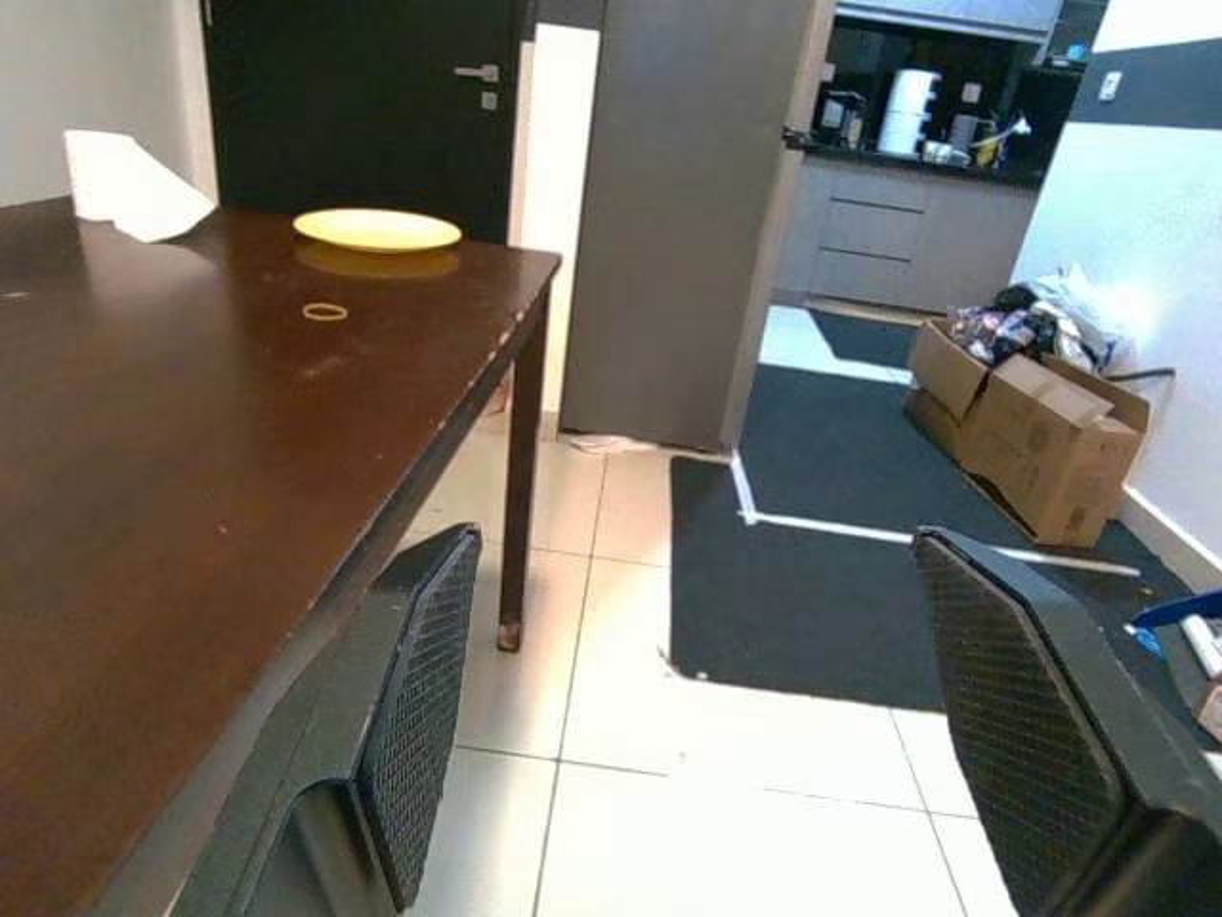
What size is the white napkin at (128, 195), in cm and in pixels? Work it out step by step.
Physical size ≈ 15.8 cm
Opposite edges: (65, 145), (177, 234)
Size in pixels = √((177 − 65)² + (234 − 145)²) = 143 px
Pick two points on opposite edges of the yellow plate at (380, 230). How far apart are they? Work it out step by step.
Physical size ≈ 19.6 cm
Opposite edges: (296, 230), (459, 230)
Size in pixels = 459 − 296 = 163 px
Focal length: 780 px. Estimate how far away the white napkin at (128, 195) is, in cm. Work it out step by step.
Depth = focal length × physical size ÷ size in pixels = 780 × 15.8 ÷ 143 = 86.2 cm
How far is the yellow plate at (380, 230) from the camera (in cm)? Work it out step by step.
Depth = focal length × physical size ÷ size in pixels = 780 × 19.6 ÷ 163 = 93.8 cm
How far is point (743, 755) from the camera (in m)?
1.119
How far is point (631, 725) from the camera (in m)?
1.143
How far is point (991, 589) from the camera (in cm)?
8.8
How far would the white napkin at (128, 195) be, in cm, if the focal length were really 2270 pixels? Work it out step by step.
Depth = focal length × physical size ÷ size in pixels = 2270 × 15.8 ÷ 143 = 250.8 cm
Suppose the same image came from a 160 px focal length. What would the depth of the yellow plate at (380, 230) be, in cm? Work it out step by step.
Depth = focal length × physical size ÷ size in pixels = 160 × 19.6 ÷ 163 = 19.2 cm
